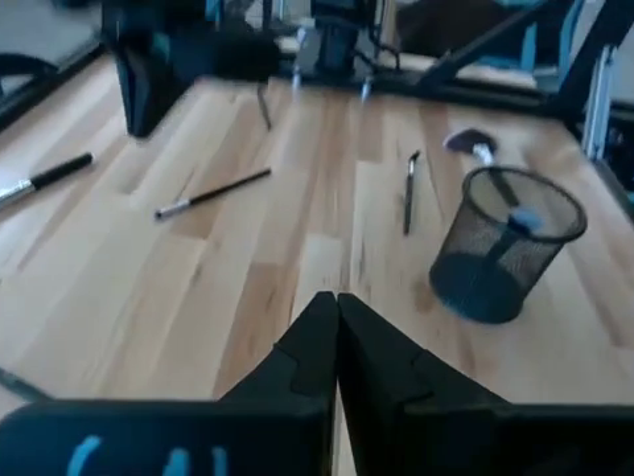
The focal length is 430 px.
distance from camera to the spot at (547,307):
37.8 cm
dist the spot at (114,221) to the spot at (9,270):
9.2 cm
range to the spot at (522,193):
35.8 cm
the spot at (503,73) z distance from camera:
77.4 cm
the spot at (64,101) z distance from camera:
54.4 cm
